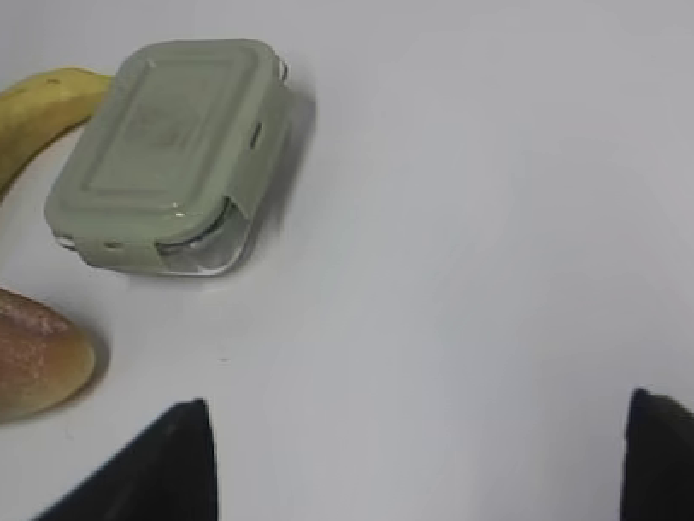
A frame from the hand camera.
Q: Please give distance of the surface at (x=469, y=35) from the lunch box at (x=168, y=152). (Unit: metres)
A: The vector from the surface at (x=469, y=35) to the lunch box at (x=168, y=152) has a length of 0.199 m.
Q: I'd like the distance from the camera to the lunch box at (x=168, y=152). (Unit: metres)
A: The distance between the lens and the lunch box at (x=168, y=152) is 0.430 m.
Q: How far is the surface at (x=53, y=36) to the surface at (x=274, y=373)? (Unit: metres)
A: From the surface at (x=53, y=36) to the surface at (x=274, y=373) it is 0.340 m.
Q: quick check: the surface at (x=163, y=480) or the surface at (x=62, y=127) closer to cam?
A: Between the surface at (x=163, y=480) and the surface at (x=62, y=127), the lens is nearest to the surface at (x=163, y=480).
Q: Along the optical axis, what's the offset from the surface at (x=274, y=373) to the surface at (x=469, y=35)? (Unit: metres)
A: The camera's distance to the surface at (x=469, y=35) is greater than its distance to the surface at (x=274, y=373) by 0.102 m.
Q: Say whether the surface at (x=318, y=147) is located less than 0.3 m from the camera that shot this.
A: No.
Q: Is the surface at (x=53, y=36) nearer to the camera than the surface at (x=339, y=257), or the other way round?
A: Between the surface at (x=339, y=257) and the surface at (x=53, y=36), the one that comes first in depth is the surface at (x=339, y=257).
